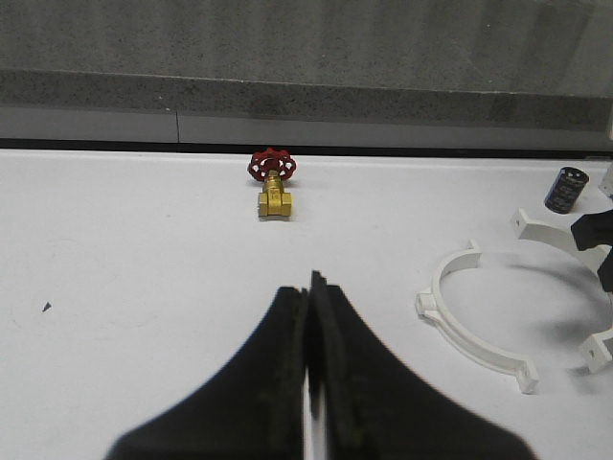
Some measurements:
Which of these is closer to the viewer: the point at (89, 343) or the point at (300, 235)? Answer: point at (89, 343)
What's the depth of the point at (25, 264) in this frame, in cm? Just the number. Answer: 41.1
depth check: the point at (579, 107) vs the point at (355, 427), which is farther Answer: point at (579, 107)
